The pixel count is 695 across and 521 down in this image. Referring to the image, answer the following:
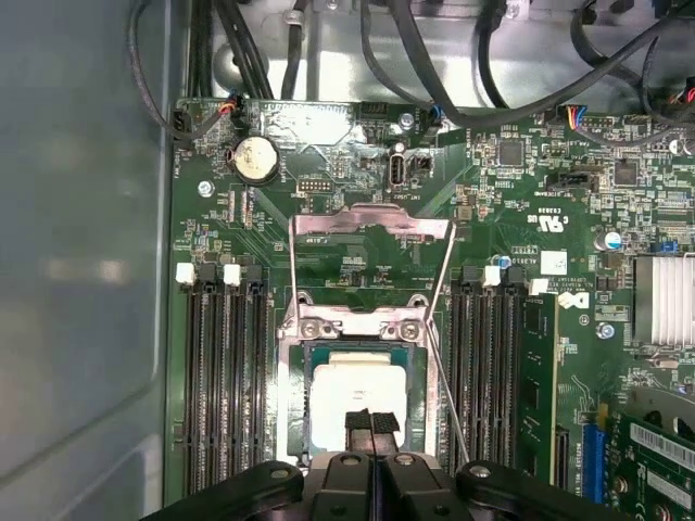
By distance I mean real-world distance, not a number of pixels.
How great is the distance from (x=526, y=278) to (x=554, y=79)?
109mm

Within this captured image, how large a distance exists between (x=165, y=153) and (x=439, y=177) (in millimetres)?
132

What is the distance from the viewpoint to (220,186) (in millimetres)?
207

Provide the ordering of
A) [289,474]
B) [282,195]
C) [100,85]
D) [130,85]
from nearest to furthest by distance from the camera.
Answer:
1. [289,474]
2. [100,85]
3. [130,85]
4. [282,195]

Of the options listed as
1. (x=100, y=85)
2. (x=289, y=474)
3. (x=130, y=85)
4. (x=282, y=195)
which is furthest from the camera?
(x=282, y=195)

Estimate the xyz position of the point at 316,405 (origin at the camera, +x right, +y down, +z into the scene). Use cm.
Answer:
(-1.4, 6.5, 19.9)

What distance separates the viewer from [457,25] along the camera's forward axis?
22.5cm

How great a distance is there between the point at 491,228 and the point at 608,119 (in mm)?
82

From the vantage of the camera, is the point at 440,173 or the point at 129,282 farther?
the point at 440,173

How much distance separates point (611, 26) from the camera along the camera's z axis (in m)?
0.23

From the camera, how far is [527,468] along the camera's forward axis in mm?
196

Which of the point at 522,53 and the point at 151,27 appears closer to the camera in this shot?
the point at 151,27

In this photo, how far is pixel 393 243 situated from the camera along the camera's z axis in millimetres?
210

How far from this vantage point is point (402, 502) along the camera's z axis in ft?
0.31

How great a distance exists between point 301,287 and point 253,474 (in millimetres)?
112

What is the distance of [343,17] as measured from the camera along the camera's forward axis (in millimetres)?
223

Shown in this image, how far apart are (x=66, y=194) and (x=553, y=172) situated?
0.681ft

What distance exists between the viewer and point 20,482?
0.11 metres

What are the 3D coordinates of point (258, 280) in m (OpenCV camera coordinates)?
(-0.039, 0.007, 0.190)

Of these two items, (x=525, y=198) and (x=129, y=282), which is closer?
(x=129, y=282)

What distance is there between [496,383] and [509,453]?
35 mm

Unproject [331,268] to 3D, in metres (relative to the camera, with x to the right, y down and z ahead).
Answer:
(-0.008, 0.001, 0.208)

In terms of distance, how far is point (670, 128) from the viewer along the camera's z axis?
21.1 centimetres
